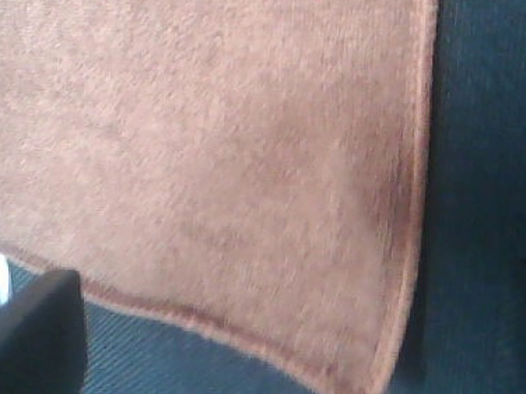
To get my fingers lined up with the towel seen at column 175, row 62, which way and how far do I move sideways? Estimate: 29 millimeters left.
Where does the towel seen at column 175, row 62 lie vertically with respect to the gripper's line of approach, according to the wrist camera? Jog 23 millimeters up.
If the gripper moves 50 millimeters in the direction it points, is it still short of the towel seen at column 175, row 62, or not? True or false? True.
